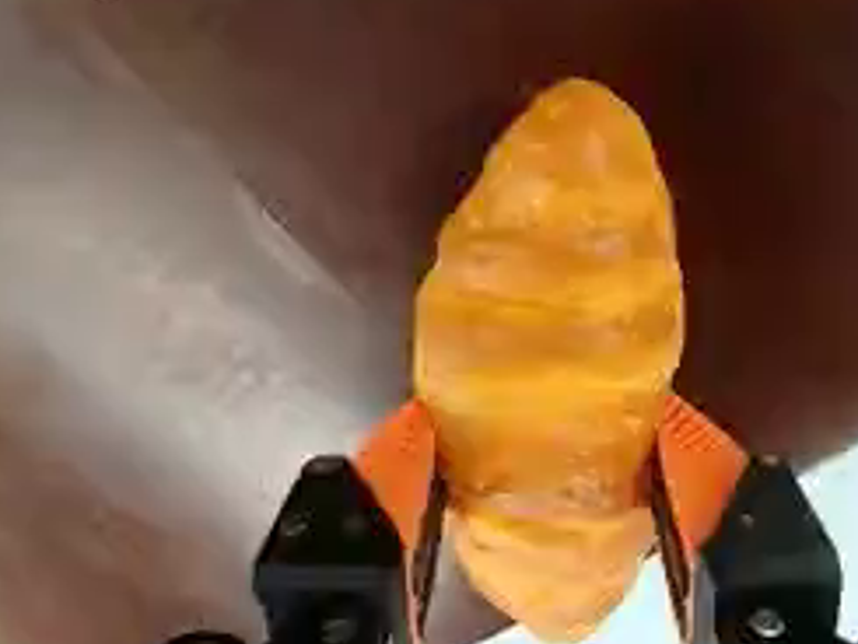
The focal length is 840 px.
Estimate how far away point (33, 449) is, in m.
0.26
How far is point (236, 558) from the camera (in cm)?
26.8
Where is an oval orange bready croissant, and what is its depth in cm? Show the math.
Location: (548, 351)
Edge pixels: (414, 360), (677, 360)
Size in the image = 677 - 414 = 263 px
Physical size: about 5.4 cm
Distance from the camera = focal length * physical size / size in the image = 840 * 5.4 / 263 = 17.2 cm
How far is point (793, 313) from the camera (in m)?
0.21
